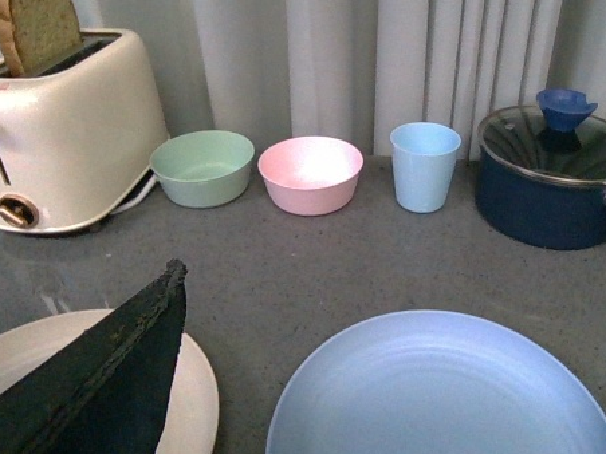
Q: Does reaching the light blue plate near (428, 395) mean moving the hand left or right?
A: To grasp the light blue plate near (428, 395), the jaws have to slide right.
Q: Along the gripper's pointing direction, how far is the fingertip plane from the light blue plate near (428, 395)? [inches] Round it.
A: The forward offset of the light blue plate near (428, 395) from the gripper's fingertips along the approach axis is 7 in.
